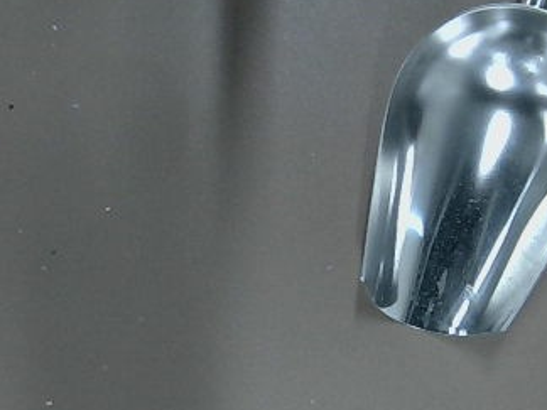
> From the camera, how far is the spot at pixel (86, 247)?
37.1 cm.
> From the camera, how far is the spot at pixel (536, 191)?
34.0 cm.
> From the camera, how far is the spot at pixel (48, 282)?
37.0 cm.
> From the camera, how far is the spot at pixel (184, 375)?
36.5 cm.
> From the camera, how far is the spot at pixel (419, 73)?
33.8 cm.
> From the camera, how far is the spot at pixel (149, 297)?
36.9 cm.
